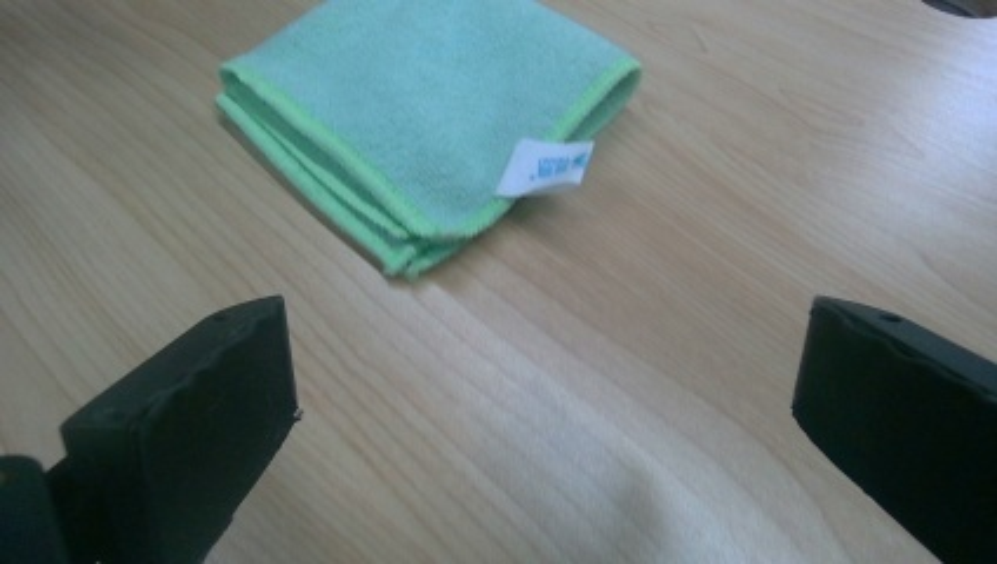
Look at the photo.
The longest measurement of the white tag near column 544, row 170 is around 3 centimetres.
